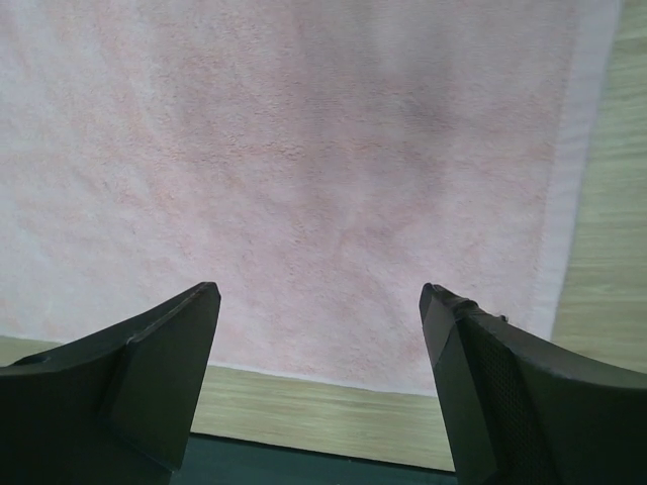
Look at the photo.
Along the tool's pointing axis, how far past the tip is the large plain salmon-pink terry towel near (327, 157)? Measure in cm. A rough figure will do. about 10 centimeters
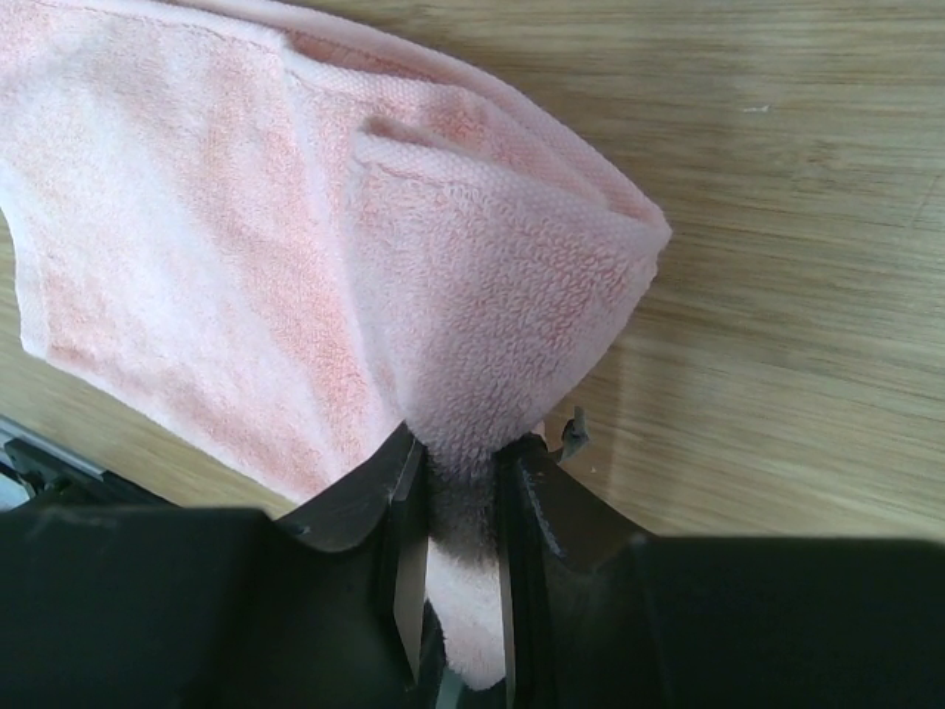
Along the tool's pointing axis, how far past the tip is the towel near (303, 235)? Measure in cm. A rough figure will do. about 7 centimeters
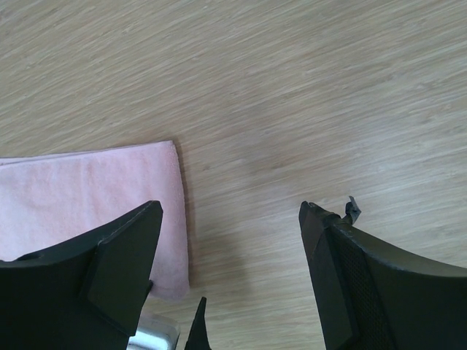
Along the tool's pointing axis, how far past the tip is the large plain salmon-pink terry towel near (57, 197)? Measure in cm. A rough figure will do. about 14 centimeters
